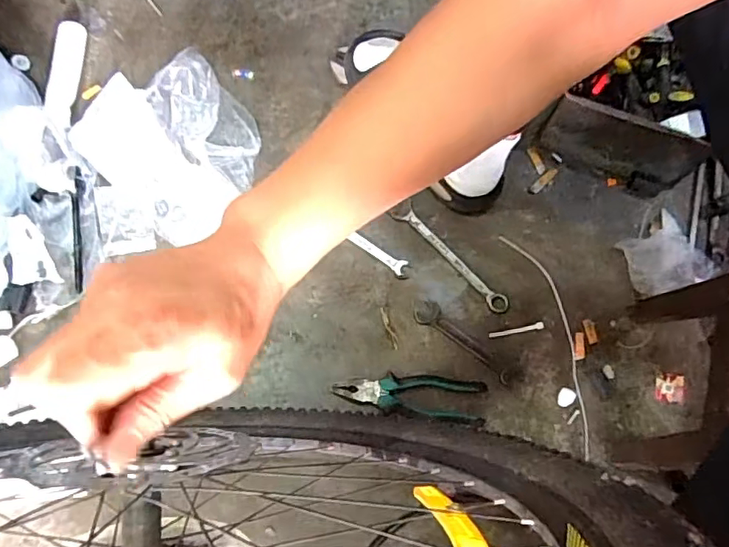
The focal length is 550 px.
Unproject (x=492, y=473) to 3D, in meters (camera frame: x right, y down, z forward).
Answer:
(0.104, 0.165, 0.445)

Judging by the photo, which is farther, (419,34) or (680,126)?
(680,126)

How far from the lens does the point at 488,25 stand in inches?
11.76

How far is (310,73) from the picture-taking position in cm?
82.0

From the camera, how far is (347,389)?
684 mm

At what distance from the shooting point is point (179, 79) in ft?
2.46

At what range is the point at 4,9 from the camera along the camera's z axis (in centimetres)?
78.1

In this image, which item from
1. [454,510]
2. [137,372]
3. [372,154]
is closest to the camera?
[137,372]

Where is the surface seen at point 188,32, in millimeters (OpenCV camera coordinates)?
(-261, -353, 832)

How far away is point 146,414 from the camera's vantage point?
243mm

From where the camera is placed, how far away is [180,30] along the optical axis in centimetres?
83.2

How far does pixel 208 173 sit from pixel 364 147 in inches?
19.78

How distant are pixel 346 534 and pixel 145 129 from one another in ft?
1.94

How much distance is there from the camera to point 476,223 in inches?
30.66

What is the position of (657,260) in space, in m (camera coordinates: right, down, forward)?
(0.392, -0.014, 0.765)

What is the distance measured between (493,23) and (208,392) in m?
0.24

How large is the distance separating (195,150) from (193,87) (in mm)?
91

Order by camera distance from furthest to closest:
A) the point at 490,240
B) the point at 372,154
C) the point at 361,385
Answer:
the point at 490,240 > the point at 361,385 > the point at 372,154

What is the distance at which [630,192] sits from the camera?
2.648ft

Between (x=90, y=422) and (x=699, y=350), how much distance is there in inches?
30.21

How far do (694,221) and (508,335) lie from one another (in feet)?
0.98

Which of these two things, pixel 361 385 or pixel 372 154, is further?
pixel 361 385
